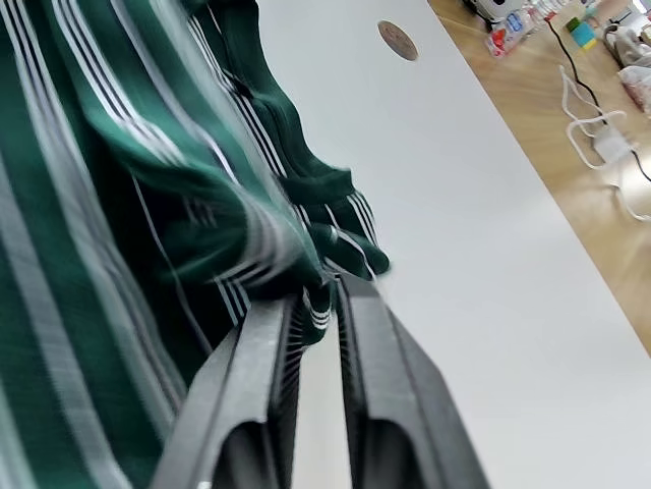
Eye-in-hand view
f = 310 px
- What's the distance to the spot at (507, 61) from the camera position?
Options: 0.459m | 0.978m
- 0.459m
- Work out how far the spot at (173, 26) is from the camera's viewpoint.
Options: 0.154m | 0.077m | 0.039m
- 0.154m
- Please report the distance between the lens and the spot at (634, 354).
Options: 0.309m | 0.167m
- 0.309m
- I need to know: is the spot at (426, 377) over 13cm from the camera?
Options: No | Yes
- No
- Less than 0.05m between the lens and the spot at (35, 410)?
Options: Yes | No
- No
